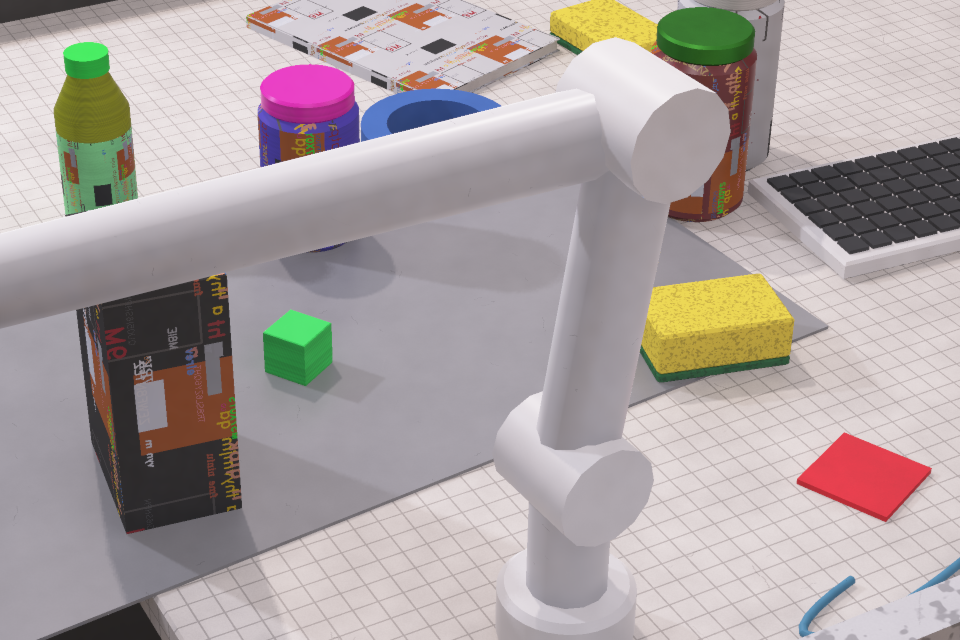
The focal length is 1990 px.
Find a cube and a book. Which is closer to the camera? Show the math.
Cube: at (297, 347), depth ≈ 124.6 cm
Book: at (407, 40), depth ≈ 166.4 cm
Depths: 124.6 < 166.4
Answer: cube
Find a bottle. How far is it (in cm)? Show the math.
Location: (93, 133)
Edges: (56, 130), (130, 122)
Size in the image = √((130 − 56)² + (130 − 122)²) = 74 px
Actual size ≈ 5.0 cm
Distance from the camera = focal length × actual size ÷ size in the image = 1990 × 5.0 ÷ 74 = 134.5 cm
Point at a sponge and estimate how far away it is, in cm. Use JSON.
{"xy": [715, 328], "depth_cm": 125.8}
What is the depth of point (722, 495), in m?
1.177
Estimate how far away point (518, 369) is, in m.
1.279
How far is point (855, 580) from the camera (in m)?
1.109
